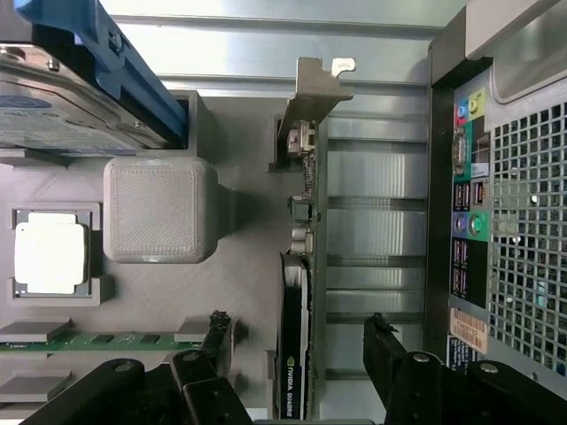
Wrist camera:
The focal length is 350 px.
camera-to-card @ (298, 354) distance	15.8 cm
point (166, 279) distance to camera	23.1 cm
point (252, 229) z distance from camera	23.3 cm
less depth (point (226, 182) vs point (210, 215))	point (210, 215)
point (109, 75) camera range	10.7 cm
